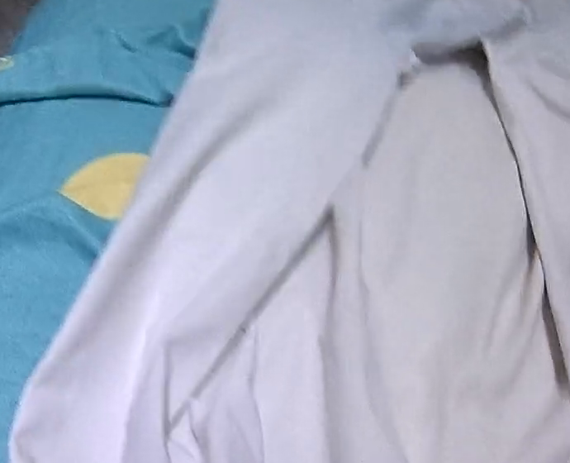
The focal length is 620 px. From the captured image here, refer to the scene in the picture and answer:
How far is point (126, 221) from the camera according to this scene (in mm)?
264

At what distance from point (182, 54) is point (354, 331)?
220mm

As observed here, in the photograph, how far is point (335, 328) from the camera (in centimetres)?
26.4

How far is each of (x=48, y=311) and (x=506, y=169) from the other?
27.5cm

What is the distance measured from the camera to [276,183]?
298 mm

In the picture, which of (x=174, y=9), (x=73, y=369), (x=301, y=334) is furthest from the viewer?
(x=174, y=9)

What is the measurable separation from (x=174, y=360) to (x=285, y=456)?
5.8 centimetres

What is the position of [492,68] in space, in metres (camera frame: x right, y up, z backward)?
(0.147, 0.120, -0.413)

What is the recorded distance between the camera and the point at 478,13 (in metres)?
0.438

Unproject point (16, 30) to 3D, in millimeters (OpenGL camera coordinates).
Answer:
(-476, 383, -1007)

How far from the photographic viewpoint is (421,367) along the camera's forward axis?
26.7 centimetres

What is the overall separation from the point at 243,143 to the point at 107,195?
2.84 inches

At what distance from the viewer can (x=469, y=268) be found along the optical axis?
1.014ft

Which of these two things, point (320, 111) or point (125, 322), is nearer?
point (125, 322)

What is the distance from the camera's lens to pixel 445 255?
1.023ft

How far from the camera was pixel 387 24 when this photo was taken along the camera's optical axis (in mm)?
419

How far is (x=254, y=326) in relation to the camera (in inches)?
10.26

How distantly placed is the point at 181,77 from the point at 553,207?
0.770 feet

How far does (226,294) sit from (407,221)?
0.111 meters

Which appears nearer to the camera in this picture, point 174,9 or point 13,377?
point 13,377

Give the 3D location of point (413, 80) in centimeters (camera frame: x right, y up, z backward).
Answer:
(8.5, 10.3, -40.0)

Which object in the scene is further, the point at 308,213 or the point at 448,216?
the point at 448,216

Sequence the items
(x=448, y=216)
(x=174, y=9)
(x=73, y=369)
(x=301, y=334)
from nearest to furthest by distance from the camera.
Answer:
(x=73, y=369)
(x=301, y=334)
(x=448, y=216)
(x=174, y=9)
